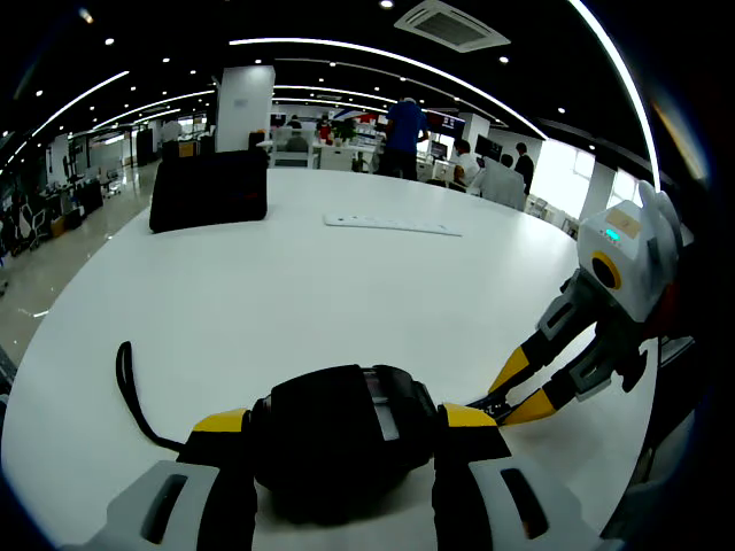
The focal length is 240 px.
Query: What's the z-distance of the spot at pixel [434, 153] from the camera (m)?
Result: about 3.306 metres
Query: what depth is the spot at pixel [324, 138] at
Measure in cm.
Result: about 291.2 centimetres
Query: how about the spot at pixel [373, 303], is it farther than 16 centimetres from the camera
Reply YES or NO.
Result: YES
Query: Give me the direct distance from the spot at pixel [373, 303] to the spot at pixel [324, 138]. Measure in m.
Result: about 3.454 metres
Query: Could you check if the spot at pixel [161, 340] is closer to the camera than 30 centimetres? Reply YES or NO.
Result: YES
